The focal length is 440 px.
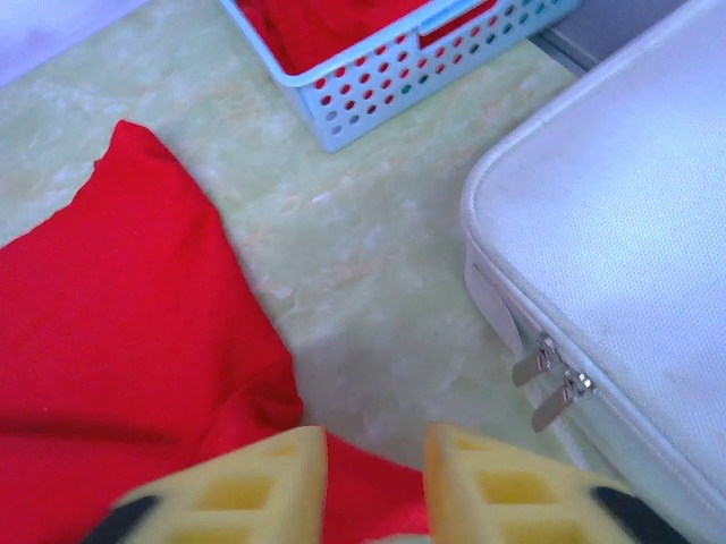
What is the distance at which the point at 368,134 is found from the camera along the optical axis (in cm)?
34.3

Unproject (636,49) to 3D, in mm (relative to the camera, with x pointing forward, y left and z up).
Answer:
(203, -126, 104)

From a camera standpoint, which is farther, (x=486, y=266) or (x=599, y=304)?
(x=486, y=266)

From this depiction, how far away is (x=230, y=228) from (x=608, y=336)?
0.265m

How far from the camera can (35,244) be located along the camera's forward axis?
36.5 cm

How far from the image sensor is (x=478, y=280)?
0.241m

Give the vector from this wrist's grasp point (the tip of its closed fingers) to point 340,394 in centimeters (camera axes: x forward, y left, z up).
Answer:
(17.2, 1.7, -3.7)

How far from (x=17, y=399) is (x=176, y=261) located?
0.470ft

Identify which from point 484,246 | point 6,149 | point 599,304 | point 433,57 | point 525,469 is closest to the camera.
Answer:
point 525,469

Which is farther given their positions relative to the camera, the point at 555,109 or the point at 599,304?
the point at 555,109

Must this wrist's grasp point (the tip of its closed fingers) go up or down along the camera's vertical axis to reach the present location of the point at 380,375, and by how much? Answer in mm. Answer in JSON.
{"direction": "down", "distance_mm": 25}

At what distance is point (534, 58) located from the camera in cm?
33.8

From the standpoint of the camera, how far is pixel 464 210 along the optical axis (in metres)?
0.194

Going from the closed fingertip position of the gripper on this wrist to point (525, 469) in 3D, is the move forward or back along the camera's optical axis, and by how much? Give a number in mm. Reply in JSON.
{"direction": "back", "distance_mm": 23}

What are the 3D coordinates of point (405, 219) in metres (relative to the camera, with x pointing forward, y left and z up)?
(0.305, -0.027, 0.037)

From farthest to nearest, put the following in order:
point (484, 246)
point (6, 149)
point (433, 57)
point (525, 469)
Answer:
1. point (6, 149)
2. point (433, 57)
3. point (484, 246)
4. point (525, 469)

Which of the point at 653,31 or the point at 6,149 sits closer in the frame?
the point at 653,31

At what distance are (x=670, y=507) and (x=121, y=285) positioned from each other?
35.0 cm

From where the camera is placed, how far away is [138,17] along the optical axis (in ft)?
1.580

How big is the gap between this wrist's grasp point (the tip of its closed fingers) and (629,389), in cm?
10.7

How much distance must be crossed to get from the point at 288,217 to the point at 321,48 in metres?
0.139

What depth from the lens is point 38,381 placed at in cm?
30.9

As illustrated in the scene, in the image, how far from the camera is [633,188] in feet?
0.590

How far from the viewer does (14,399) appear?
1.005 feet

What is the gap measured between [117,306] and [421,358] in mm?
226

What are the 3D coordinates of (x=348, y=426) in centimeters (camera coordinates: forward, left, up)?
(25.6, 1.0, -9.0)

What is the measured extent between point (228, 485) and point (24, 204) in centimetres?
44.5
